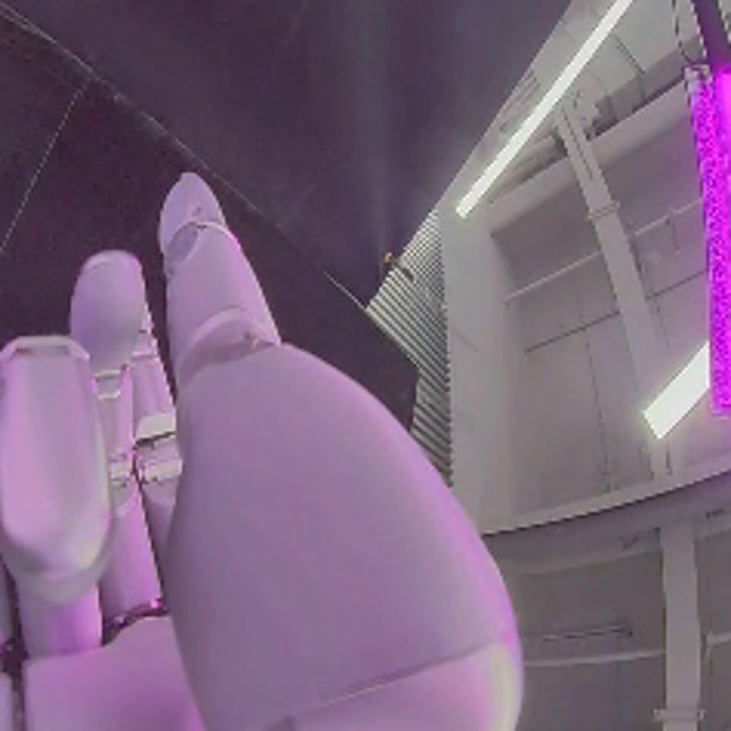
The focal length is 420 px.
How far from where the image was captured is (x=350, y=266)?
47.70 inches

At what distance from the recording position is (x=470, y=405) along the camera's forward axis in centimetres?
207.5

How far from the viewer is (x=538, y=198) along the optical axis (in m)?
3.044

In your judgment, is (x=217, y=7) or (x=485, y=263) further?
(x=485, y=263)

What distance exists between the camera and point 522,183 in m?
3.138

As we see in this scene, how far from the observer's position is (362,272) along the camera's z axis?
1.243m

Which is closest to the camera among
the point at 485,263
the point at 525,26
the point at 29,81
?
the point at 29,81

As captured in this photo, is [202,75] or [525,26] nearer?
[202,75]

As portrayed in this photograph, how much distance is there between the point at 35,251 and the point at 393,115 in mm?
832

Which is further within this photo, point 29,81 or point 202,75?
point 202,75

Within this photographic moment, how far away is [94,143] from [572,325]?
9.172 feet

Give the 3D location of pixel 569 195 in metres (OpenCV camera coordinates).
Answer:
(1.555, -0.965, 2.908)

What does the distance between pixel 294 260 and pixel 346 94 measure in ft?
1.193

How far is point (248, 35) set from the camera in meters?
0.735

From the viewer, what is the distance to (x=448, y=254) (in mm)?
2261

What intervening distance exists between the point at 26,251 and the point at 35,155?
16.2 centimetres

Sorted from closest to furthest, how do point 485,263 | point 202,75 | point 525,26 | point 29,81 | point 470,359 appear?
point 29,81, point 202,75, point 525,26, point 470,359, point 485,263

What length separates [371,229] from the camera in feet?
3.790

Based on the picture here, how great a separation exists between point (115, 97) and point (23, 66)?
0.210 meters

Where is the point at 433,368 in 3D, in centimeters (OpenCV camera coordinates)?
(29.7, 1.1, 184.0)

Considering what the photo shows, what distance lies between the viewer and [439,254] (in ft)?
7.102

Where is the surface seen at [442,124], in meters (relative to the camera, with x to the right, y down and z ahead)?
(0.220, -0.487, 1.022)

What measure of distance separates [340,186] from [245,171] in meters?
0.249
